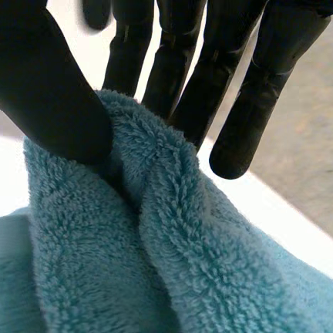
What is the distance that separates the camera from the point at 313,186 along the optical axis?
64.5 cm

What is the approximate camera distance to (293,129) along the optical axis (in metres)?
0.70

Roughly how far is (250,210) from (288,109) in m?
0.30

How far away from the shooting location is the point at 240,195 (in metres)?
0.57

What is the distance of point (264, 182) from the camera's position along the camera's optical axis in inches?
28.08

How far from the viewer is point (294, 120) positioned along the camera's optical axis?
27.47 inches

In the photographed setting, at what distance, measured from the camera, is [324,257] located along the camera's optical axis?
51.3 centimetres

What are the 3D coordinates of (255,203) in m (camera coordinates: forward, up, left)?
(0.577, -0.068, -0.163)

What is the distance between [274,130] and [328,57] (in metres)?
0.18

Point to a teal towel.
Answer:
(200, 281)

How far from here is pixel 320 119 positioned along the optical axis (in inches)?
26.03

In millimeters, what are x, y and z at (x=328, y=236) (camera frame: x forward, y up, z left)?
(600, -133, -303)

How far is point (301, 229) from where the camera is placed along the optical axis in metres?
0.57

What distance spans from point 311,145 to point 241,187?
184mm

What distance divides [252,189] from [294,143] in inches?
6.14
